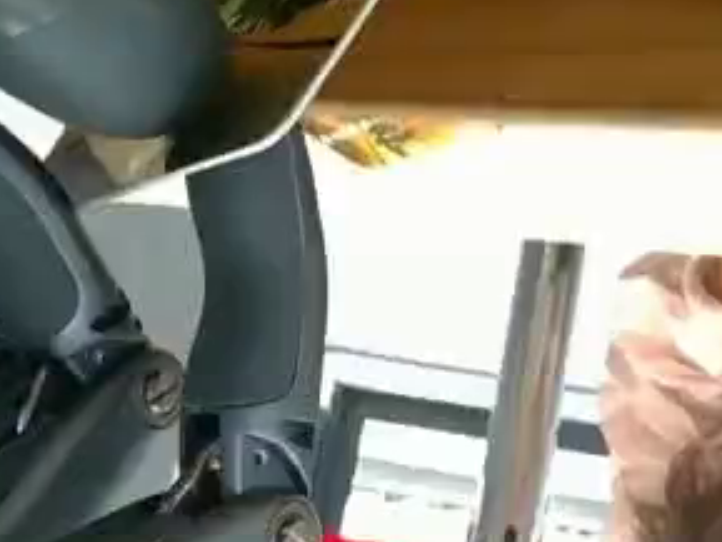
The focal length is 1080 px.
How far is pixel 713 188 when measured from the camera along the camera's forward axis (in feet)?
1.51

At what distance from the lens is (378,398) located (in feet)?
12.37

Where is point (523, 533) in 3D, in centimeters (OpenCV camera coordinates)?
(14.5, 24.3, 101.8)

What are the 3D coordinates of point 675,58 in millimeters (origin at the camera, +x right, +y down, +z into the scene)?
(37, -25, 137)

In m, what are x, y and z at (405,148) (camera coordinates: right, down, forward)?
(0.017, -0.051, 0.461)

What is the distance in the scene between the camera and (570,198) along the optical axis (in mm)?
492

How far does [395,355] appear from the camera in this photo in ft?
11.05

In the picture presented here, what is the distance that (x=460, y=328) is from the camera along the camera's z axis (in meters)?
3.05

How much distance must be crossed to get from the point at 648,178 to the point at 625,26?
1.076ft

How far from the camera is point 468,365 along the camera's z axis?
3.34 metres

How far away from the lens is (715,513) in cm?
69.2

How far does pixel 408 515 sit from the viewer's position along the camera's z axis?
3640mm

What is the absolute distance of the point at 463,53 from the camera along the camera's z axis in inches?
5.67
